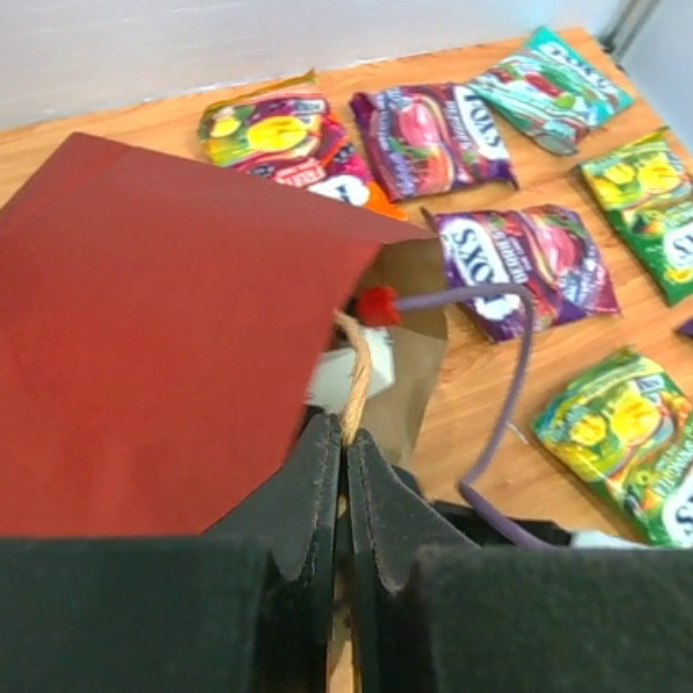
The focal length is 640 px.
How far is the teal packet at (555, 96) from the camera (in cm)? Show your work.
Real size: about 11.9 cm
Endpoints: (509, 56), (592, 128)
Size in pixels = sqrt((592 - 509)^2 + (128 - 56)^2) = 110 px
Depth = focal length * real size / size in pixels = 640 * 11.9 / 110 = 69.2 cm
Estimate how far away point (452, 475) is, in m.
0.478
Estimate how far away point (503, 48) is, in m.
0.723
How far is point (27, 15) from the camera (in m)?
0.470
